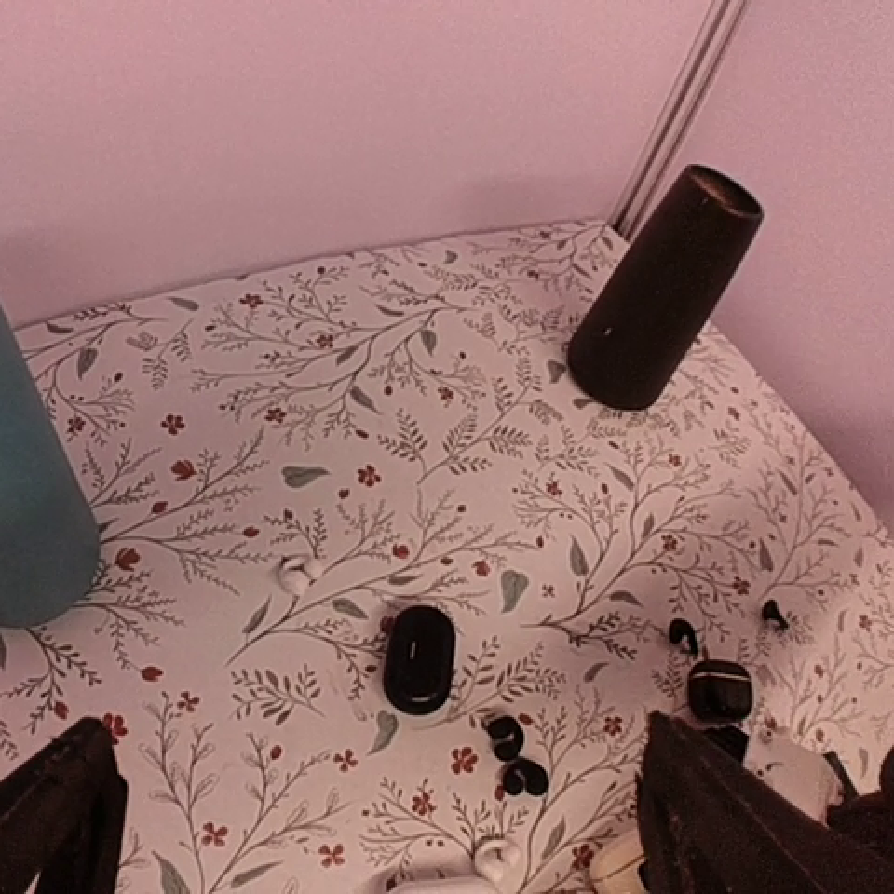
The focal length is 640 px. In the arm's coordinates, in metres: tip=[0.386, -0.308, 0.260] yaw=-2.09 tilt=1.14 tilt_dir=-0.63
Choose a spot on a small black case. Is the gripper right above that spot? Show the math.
Small black case: pixel (721, 684)
Spot straight below the gripper: (273, 835)
Gap right in the image: about 0.288 m
Gap up in the image: about 0.081 m
Image right, in the arm's axes = (cos(yaw), sin(yaw)) = (cos(-2.09), sin(-2.09)) = (-0.496, -0.868)
Image up, in the arm's axes = (-sin(yaw), cos(yaw)) = (0.868, -0.496)
Move = gap right * image right + gap up * image up = 0.288 * (-0.496, -0.868) + 0.081 * (0.868, -0.496) = (-0.073, -0.290) m
New position = tip + move = (0.386, -0.308) + (-0.073, -0.290) = (0.313, -0.598) m
Length of the move = sqrt((-0.073)^2 + (-0.290)^2) = 0.299 m
Lined up (within 0.02 m)? 0.299 >= 0.02, so no
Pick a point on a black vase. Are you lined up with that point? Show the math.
Black vase: pixel (647, 317)
Spot straight below the gripper: (273, 835)
Gap right in the image: about 0.248 m
Gap up in the image: about 0.346 m
Image right, in the arm's axes = (cos(yaw), sin(yaw)) = (cos(-2.09), sin(-2.09)) = (-0.496, -0.868)
Image up, in the arm's axes = (-sin(yaw), cos(yaw)) = (0.868, -0.496)
Move = gap right * image right + gap up * image up = 0.248 * (-0.496, -0.868) + 0.346 * (0.868, -0.496) = (0.177, -0.387) m
New position = tip + move = (0.386, -0.308) + (0.177, -0.387) = (0.563, -0.695) m
Length of the move = sqrt(0.177^2 + (-0.387)^2) = 0.426 m
Lined up (within 0.02 m)? 0.426 >= 0.02, so no
